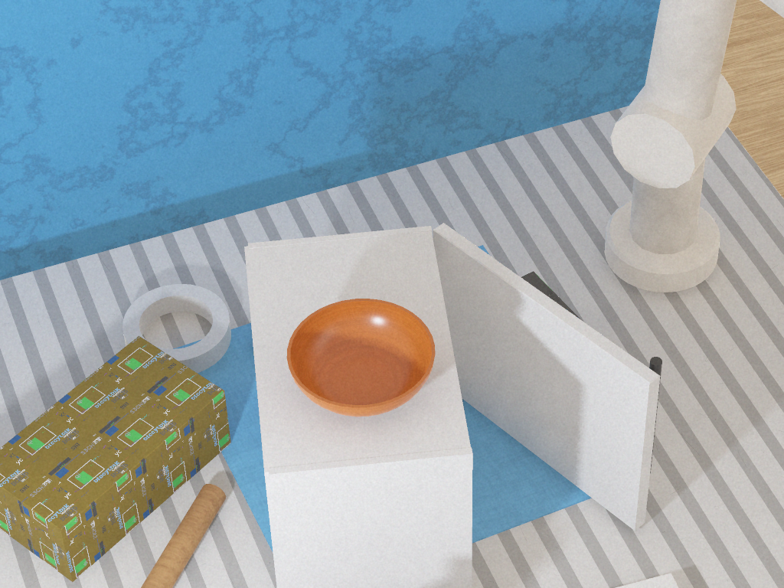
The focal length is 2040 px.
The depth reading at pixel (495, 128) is 2.4 metres.
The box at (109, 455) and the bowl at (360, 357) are 0.3 metres apart.
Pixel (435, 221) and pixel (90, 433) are 0.5 metres apart.
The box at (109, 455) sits 1.9 metres from the camera.
